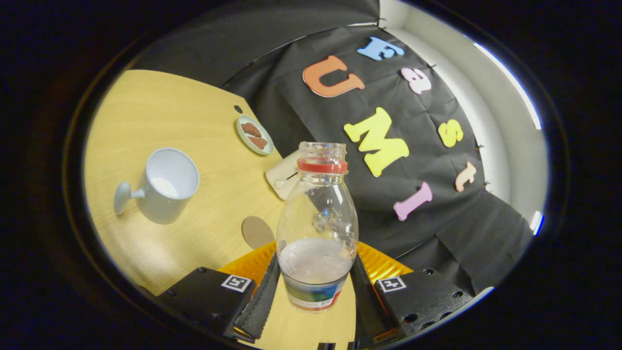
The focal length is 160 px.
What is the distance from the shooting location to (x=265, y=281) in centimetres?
7.5

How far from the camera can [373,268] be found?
8.7 centimetres

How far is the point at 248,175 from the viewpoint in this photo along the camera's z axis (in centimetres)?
44.8

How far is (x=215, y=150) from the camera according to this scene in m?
0.368

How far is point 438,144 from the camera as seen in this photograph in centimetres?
76.8

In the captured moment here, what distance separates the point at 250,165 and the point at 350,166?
1.657 ft

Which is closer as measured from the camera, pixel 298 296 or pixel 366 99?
pixel 298 296

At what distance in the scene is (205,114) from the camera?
0.393 metres

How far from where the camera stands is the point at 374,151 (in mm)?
791

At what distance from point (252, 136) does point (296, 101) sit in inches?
13.77

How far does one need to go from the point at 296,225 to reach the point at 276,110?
835 mm

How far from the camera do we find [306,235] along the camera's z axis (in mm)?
91

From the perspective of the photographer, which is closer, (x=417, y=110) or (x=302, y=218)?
(x=302, y=218)

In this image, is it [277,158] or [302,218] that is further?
[277,158]

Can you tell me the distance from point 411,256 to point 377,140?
0.907 m

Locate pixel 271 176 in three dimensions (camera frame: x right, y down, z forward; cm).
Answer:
(-13.3, -1.7, 46.9)

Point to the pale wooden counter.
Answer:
(160, 107)

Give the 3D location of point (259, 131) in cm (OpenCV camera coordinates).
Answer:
(-25.2, -25.6, 64.8)
